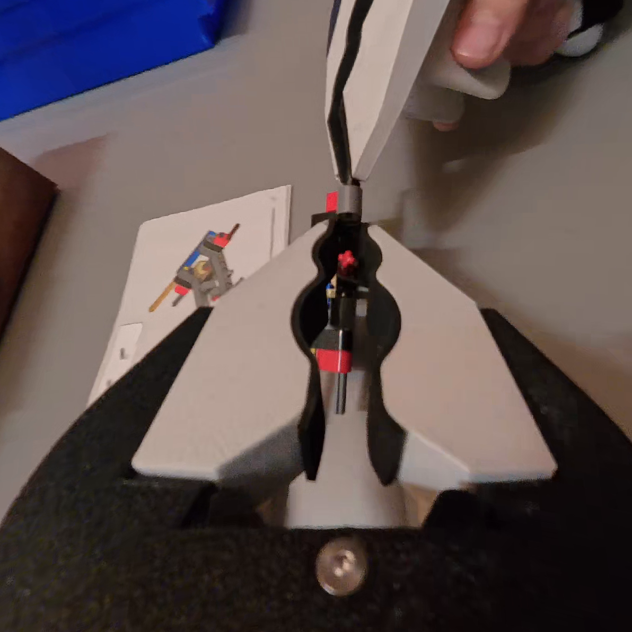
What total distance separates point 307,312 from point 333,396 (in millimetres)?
90

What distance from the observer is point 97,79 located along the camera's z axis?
354mm

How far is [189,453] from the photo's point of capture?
7.0cm

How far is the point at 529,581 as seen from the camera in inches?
1.99

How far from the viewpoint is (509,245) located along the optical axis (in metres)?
0.175

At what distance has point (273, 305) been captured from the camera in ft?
0.322

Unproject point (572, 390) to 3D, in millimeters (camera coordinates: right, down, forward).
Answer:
(47, 13, 76)

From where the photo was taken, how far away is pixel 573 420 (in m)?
0.071

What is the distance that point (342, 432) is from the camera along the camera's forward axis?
0.179 m

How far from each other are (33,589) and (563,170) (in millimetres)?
210

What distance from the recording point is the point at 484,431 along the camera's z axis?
0.231ft

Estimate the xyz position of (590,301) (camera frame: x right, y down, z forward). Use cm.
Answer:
(10.5, -0.6, 15.6)

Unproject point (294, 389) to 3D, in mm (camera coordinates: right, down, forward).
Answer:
(-3, 13, 79)

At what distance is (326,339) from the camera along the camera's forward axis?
147 mm
